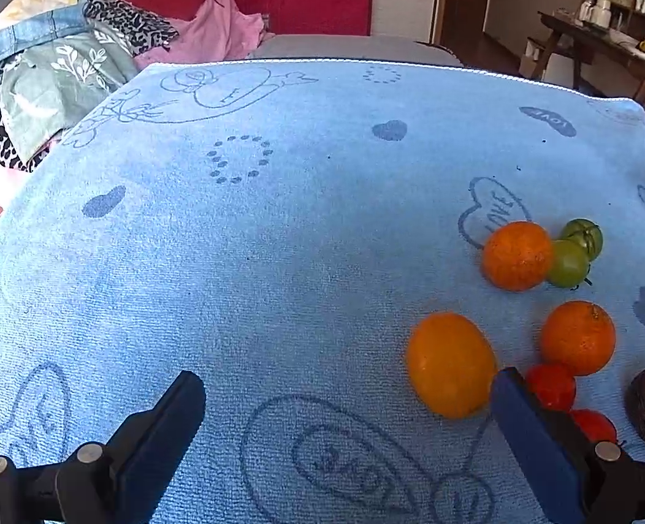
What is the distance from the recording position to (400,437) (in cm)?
13.8

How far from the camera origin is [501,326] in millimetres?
173

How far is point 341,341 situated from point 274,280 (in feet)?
0.156

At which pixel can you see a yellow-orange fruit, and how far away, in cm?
[450,364], 13.1 cm

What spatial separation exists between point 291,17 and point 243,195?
2.902 meters

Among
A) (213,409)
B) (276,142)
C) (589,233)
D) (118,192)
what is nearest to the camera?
(213,409)

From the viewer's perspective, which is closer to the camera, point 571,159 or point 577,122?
point 571,159

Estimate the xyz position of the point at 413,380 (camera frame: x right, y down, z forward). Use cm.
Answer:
(3.5, 4.7, 14.0)

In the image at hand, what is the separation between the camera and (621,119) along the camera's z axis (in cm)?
39.2

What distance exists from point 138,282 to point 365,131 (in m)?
0.216

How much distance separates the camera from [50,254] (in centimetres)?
20.0

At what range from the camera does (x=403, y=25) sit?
2.737 meters

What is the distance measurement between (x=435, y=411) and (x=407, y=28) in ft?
11.218

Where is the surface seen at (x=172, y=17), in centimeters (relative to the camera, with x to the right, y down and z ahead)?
(-62.7, -99.3, 121.7)

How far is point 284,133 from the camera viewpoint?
0.295 metres

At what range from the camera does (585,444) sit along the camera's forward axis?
6.4 centimetres

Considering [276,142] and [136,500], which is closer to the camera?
[136,500]

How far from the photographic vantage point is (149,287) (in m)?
0.185
